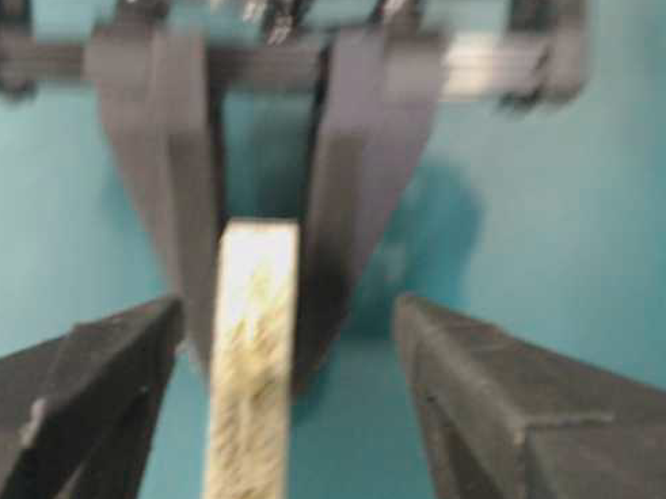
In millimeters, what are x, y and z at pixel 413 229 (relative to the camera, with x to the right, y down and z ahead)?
(24, -6, 262)

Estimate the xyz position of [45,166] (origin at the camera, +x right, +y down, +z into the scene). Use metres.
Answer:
(-0.088, -0.026, 0.267)

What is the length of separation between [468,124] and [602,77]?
1.89 inches

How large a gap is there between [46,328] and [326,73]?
4.31 inches

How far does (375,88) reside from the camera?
7.65 inches

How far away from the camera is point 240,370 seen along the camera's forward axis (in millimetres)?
175

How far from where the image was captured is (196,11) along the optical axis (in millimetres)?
295

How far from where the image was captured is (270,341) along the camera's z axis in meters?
0.179

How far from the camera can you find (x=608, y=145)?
27.9 cm

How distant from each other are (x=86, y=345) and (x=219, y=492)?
0.197 feet

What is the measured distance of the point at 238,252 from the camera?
0.625 feet

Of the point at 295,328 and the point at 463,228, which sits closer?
the point at 295,328

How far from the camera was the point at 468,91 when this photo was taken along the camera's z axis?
20.9 centimetres

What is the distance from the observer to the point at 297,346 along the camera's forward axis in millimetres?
211

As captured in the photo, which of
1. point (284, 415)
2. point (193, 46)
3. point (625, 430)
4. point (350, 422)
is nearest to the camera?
point (625, 430)

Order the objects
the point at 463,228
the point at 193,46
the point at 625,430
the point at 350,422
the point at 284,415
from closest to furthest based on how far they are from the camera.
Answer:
1. the point at 625,430
2. the point at 284,415
3. the point at 193,46
4. the point at 350,422
5. the point at 463,228

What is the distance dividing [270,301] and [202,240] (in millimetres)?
29

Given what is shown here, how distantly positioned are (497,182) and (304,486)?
109mm

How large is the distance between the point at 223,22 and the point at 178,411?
13.4 centimetres

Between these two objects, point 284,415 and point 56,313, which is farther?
point 56,313

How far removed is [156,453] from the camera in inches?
8.98

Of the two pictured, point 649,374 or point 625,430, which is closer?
point 625,430

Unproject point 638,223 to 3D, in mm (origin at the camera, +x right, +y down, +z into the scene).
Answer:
(91, -8, 267)
